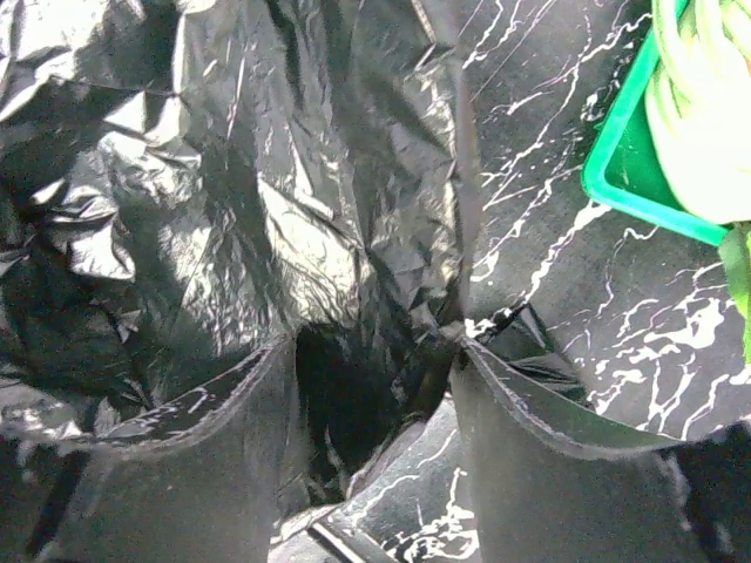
Operator: Approach-axis distance from fingertips to the trash bag @ column 157, row 239, please.
[A] 0.6 in [B] 1.3 in [C] 2.8 in [D] 0.3 in
Robot: B
Operator: The green tray @ column 622, row 176: how far in front of the fingers, along the direction the hand points?
[A] 1.7 in [B] 7.8 in [C] 4.7 in [D] 2.9 in
Robot: B
Operator: How much lateral travel brings the tool tip in line with the green tray @ column 622, row 176?
[A] right: 7.2 in [B] left: 7.2 in
Robot: A
Operator: How far laterally do the gripper fingers have to travel to be aligned with the trash bag @ column 157, row 239?
[A] left: 2.9 in [B] right: 2.9 in
Robot: A
